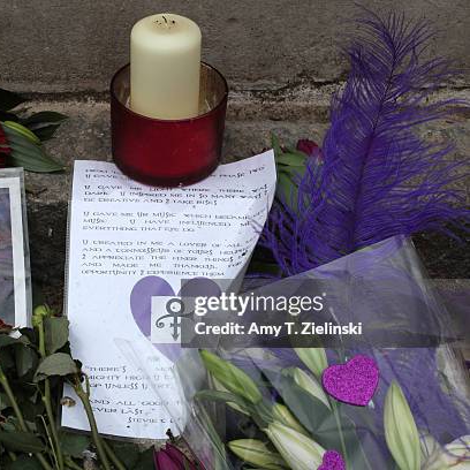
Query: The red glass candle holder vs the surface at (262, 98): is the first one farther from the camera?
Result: No.
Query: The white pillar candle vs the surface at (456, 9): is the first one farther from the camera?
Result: No.
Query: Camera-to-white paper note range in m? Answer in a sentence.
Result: From where the picture was taken, the white paper note is about 1.34 m away.
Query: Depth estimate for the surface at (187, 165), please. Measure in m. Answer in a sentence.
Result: Looking through the camera, the surface at (187, 165) is about 1.34 m away.
